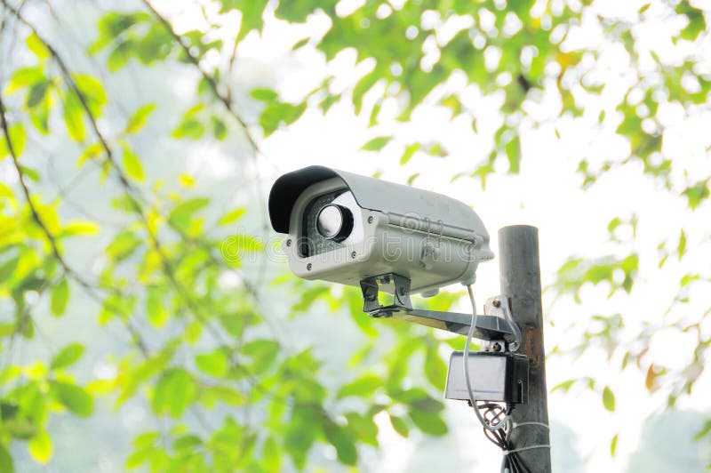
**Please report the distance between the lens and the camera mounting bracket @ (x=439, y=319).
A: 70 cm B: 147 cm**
B

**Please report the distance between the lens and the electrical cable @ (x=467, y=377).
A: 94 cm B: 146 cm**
B

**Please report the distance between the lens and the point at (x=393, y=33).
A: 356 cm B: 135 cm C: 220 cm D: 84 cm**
C

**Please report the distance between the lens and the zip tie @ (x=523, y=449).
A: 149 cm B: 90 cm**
A

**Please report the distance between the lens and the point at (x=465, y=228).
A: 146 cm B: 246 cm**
A

